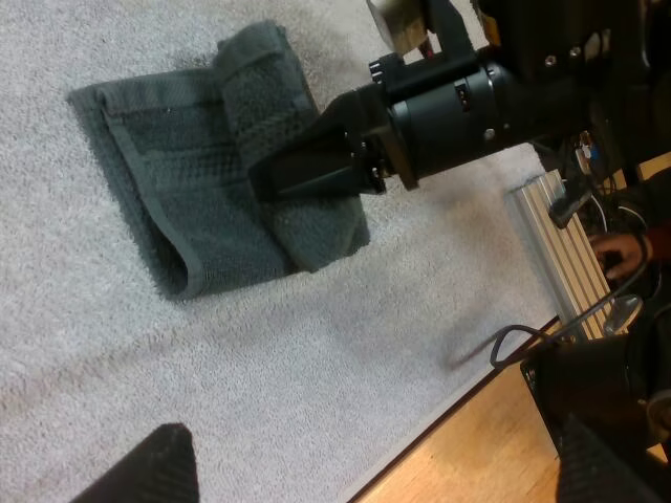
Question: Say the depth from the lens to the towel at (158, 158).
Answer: 0.365 m

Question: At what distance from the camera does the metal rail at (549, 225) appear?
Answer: 0.577 m

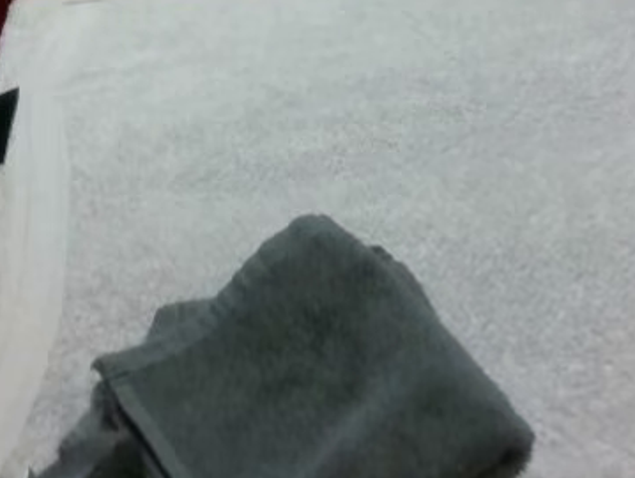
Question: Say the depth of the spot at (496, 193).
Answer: 0.551 m

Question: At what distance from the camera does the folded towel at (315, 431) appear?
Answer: 0.419 m

